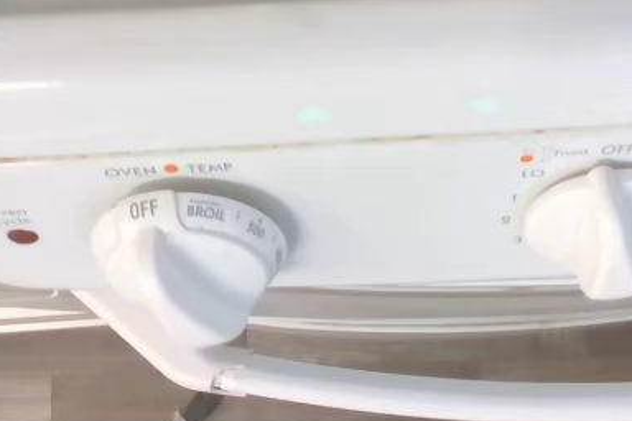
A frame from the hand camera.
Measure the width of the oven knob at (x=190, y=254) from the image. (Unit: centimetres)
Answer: 5.4 cm.
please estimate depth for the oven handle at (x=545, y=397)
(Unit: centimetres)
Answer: 39.1 cm.
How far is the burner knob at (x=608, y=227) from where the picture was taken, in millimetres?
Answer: 286 mm.
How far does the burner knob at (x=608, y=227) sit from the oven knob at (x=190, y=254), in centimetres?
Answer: 12.4 cm.
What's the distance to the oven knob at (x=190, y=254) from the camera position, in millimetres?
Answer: 297 mm.
